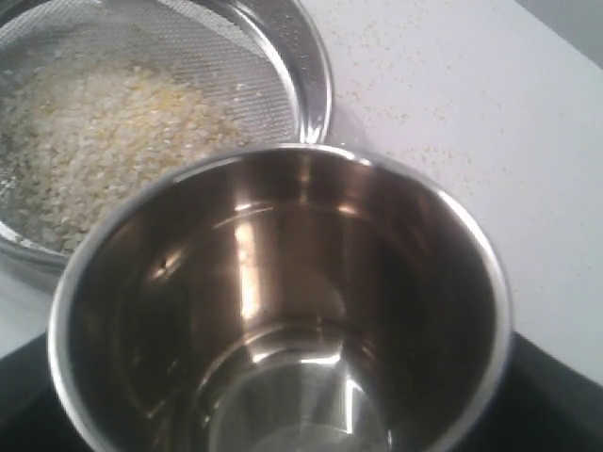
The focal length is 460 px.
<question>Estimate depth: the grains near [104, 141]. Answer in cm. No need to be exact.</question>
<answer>about 26 centimeters</answer>
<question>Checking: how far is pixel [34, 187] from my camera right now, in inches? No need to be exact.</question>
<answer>about 10 inches</answer>
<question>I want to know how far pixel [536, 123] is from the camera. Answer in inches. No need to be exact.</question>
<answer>about 15 inches</answer>
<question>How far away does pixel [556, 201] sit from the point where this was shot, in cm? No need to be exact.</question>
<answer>about 35 centimeters</answer>
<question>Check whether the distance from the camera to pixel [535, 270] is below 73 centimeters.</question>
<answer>yes</answer>
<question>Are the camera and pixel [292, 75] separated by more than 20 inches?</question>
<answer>no</answer>
